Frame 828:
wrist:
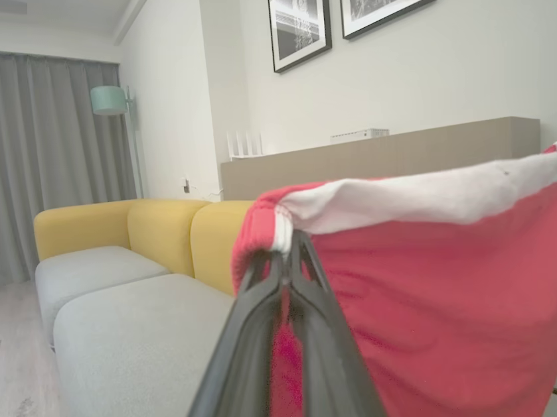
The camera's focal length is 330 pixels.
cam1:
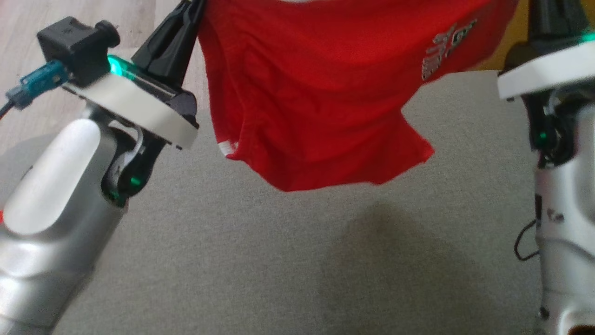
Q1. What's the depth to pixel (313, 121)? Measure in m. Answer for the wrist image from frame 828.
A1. It's about 1.64 metres away.

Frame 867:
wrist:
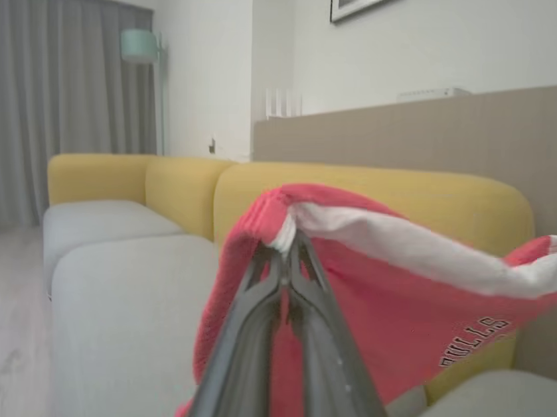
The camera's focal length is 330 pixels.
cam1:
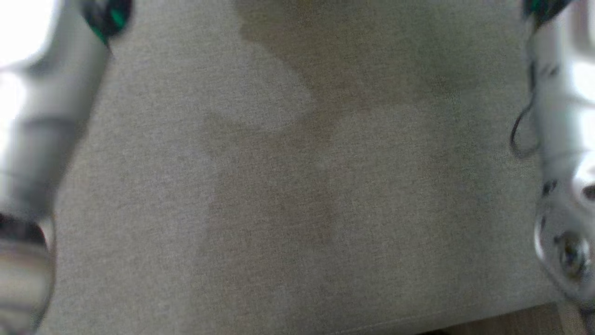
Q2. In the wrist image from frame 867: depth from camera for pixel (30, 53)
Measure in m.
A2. That's 2.60 metres.

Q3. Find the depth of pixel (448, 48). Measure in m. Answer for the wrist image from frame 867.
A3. The depth is 1.13 metres.

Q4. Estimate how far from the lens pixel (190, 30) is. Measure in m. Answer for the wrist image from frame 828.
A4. Its depth is about 1.98 metres.

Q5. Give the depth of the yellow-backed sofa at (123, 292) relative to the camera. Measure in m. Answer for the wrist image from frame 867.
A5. Its depth is about 0.79 metres.

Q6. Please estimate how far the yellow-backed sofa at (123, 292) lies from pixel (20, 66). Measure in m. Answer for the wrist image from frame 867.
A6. The distance is about 2.81 metres.

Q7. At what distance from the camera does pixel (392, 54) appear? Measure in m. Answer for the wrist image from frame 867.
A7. The depth is 1.32 metres.

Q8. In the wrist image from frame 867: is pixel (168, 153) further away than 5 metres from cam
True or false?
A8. false

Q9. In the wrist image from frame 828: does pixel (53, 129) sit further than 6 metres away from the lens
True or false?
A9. false

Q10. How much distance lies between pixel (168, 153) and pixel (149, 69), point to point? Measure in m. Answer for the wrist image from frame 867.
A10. approx 0.91 metres

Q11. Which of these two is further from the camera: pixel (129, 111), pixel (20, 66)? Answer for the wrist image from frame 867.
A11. Pixel (129, 111), I'd say.

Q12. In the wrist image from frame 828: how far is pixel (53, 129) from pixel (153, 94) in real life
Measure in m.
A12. I get 1.15 metres.

